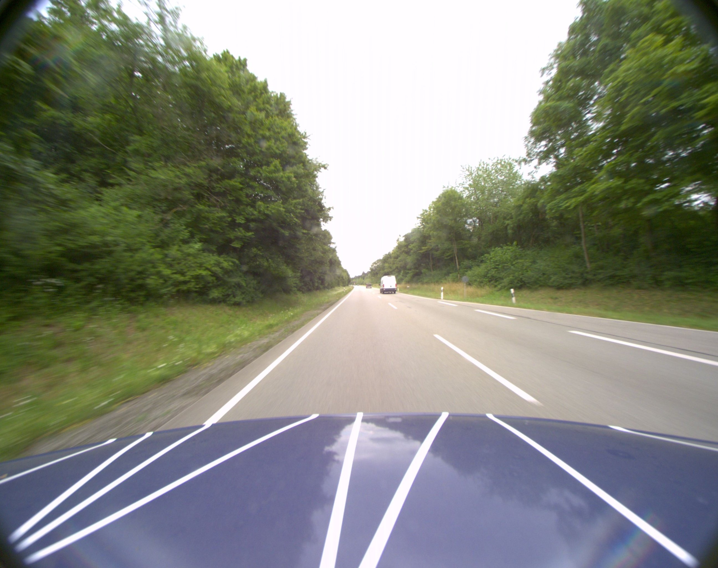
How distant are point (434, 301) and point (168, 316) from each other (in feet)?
55.0

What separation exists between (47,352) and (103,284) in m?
2.70

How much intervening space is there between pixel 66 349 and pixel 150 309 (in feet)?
12.1

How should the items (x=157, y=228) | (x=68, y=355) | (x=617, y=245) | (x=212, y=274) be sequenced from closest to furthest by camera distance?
(x=68, y=355)
(x=157, y=228)
(x=212, y=274)
(x=617, y=245)

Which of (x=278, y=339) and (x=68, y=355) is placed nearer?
(x=68, y=355)

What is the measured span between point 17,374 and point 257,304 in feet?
39.2

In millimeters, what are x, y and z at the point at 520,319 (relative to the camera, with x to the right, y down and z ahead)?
(6528, 1316, 10264)

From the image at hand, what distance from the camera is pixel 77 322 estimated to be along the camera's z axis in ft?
20.3

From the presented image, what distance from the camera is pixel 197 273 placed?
34.6 ft

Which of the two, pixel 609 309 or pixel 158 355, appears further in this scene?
pixel 609 309

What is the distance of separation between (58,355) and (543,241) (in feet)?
116

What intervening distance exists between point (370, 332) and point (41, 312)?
8.35 metres

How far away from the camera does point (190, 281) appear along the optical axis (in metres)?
10.4

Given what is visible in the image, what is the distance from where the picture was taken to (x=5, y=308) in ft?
17.4

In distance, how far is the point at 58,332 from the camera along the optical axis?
19.2ft

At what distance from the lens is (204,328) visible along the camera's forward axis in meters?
9.26

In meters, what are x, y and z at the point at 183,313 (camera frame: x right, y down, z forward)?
(-6.98, 1.05, 9.97)

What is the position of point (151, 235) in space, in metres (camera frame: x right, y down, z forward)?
(-7.55, -1.85, 9.09)

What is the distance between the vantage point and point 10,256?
17.0 feet

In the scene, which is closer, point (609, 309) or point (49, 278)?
point (49, 278)

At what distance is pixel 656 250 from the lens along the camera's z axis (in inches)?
514

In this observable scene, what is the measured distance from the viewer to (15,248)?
5368mm

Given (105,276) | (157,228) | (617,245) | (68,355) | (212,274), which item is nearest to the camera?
(68,355)
